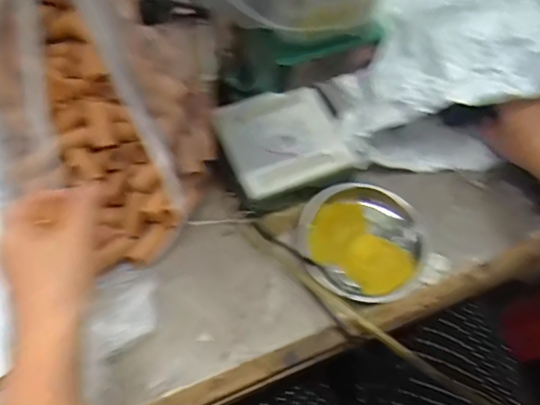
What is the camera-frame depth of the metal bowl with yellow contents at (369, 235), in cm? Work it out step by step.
Edges: (295, 241), (425, 241)
Actual size across the view ≈ 13.6 cm
Apparent size = 425 − 295 = 130 px
Focal length ≈ 480 px
Distance = focal length × actual size ÷ apparent size = 480 × 13.6 ÷ 130 = 50.2 cm
